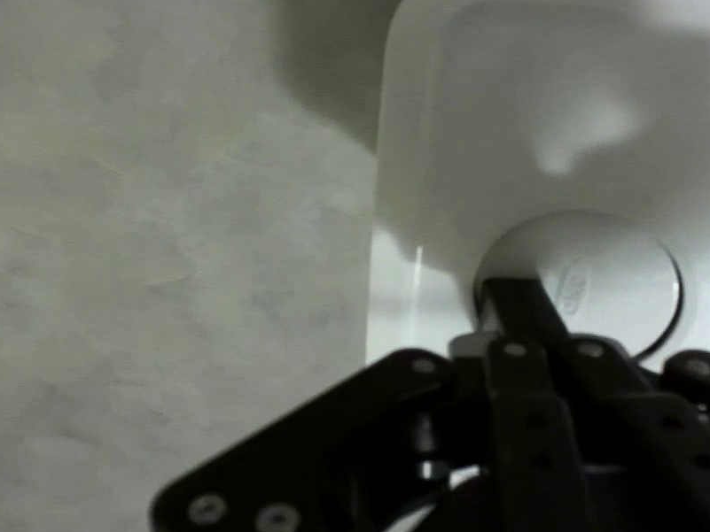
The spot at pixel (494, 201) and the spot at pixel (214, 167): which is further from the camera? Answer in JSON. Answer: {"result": "spot at pixel (214, 167)"}
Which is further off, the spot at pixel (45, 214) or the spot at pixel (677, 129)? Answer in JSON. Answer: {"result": "spot at pixel (45, 214)"}
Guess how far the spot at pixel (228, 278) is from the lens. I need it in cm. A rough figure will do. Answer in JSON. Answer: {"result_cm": 37}
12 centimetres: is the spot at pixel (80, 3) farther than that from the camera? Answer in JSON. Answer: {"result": true}
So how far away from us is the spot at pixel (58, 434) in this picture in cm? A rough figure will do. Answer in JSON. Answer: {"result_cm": 46}
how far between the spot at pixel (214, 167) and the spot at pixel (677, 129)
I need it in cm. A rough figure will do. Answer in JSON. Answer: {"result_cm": 24}
